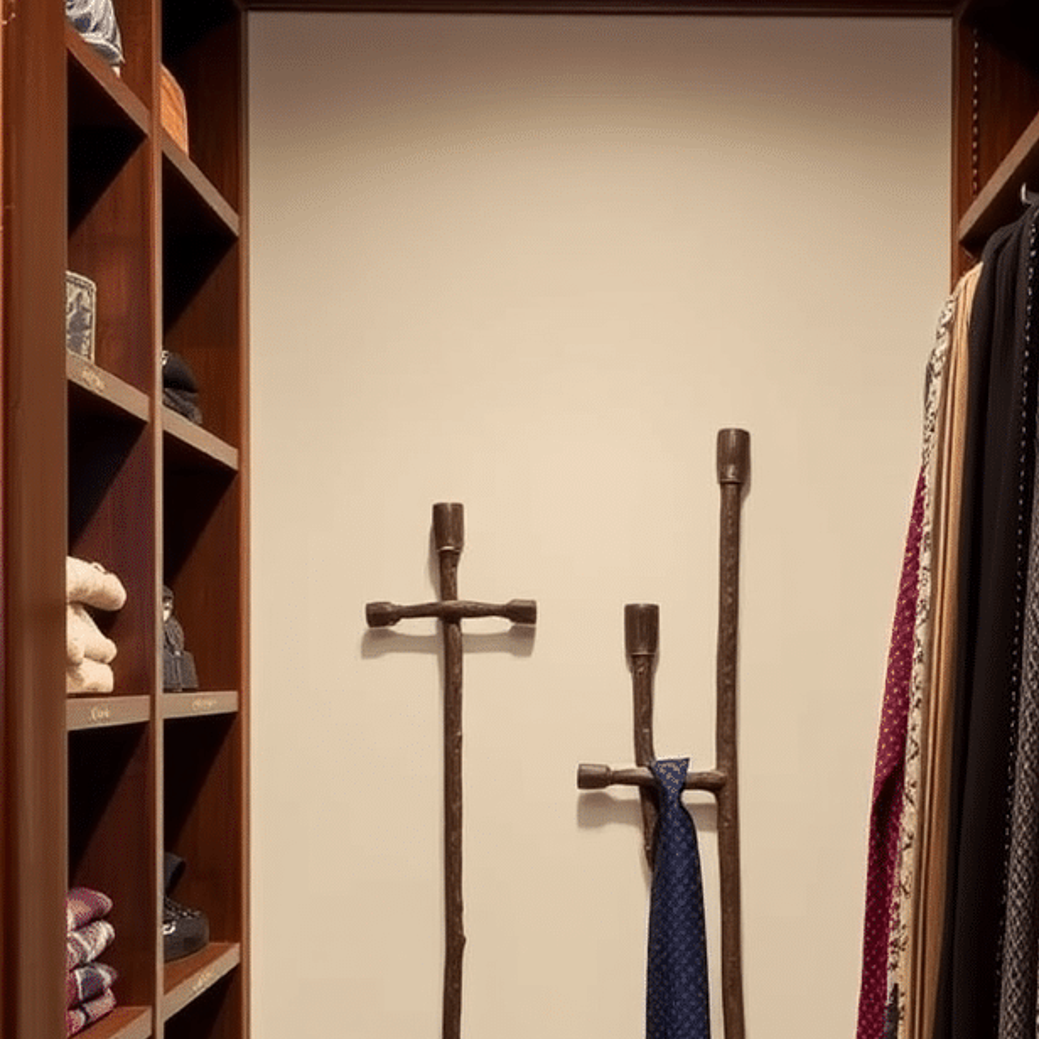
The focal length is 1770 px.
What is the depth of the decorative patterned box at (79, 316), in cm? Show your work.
Edges: (81, 274), (81, 357)
True size ≈ 9.1 cm
Size in pixels = 357 - 274 = 83 px
Distance = focal length × true size / size in pixels = 1770 × 9.1 / 83 = 194.1 cm
